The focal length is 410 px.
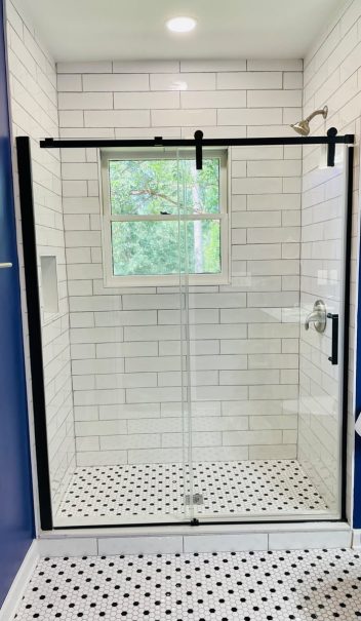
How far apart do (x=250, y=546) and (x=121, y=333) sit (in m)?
1.39

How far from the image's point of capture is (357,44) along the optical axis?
1.83 meters

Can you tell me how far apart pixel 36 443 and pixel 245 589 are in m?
1.15

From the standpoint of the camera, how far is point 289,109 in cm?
255

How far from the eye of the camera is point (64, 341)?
2.44 m

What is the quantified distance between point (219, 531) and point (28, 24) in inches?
105

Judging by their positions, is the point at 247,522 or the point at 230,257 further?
the point at 230,257

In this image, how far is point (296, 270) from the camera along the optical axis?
8.34 ft

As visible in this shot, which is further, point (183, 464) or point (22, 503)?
point (183, 464)

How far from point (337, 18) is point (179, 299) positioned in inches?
65.7

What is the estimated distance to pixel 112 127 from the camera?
2537 millimetres

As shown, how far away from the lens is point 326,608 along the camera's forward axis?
5.43 feet

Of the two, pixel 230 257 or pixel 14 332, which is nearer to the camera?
pixel 14 332

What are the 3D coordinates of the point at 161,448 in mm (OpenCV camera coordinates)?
(-124, 898, 2672)

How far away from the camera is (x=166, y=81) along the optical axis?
2496mm

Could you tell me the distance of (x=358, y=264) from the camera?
1.88 m

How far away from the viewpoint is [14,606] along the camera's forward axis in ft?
5.47

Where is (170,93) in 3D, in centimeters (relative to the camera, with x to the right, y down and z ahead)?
(-6, -133, 251)

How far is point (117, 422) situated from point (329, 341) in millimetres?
1431

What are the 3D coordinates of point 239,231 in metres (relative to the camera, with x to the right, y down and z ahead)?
(0.37, -0.50, 2.56)

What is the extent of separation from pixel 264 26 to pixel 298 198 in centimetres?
92
